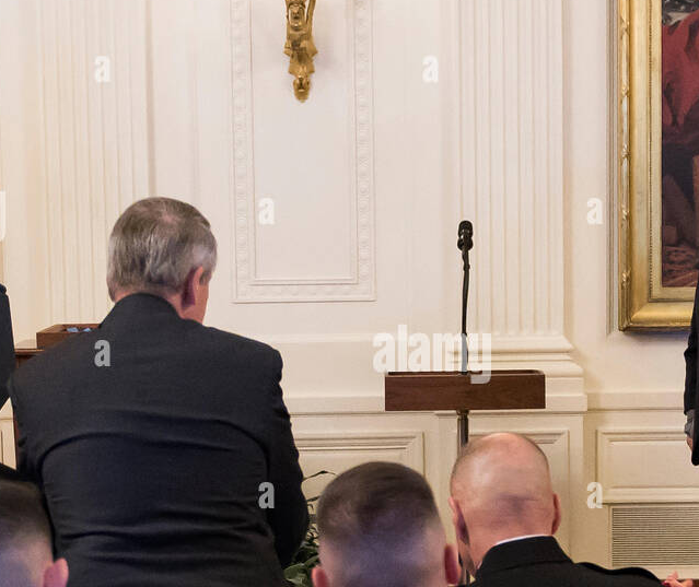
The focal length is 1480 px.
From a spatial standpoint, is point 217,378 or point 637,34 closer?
point 217,378

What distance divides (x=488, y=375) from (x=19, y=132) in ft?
7.82

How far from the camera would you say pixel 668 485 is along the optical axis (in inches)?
256

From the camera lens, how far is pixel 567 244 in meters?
6.57

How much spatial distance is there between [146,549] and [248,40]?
421cm

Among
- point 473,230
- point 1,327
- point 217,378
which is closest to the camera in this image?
point 217,378

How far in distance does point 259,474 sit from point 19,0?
169 inches

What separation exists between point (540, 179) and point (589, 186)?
235 mm

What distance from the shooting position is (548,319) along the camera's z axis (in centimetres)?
649

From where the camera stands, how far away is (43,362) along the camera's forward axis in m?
2.83

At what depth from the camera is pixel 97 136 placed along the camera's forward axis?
6535 mm

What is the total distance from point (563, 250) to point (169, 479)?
410 centimetres

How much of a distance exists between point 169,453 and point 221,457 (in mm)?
97

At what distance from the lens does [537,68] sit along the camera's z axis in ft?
21.2

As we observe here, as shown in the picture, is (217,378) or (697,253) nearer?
(217,378)

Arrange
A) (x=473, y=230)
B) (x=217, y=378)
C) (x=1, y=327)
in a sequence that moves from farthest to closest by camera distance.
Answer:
(x=473, y=230), (x=1, y=327), (x=217, y=378)

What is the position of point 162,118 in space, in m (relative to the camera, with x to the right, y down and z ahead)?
(-0.81, -0.76, 6.59)

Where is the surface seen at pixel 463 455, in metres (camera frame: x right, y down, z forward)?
(0.23, 0.32, 2.94)

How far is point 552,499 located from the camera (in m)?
2.78

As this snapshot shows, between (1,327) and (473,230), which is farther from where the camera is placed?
(473,230)

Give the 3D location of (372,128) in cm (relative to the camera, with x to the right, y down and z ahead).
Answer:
(10, -72, 652)

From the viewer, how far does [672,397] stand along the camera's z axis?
6.50 metres

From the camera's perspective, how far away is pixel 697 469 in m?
6.51
